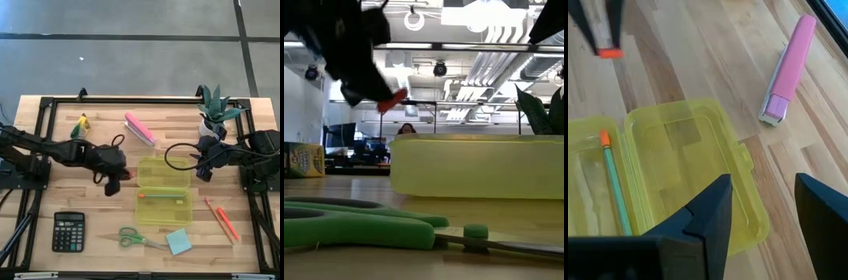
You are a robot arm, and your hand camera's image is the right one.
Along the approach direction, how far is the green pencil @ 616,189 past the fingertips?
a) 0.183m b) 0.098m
a
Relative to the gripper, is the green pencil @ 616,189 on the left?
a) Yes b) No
a
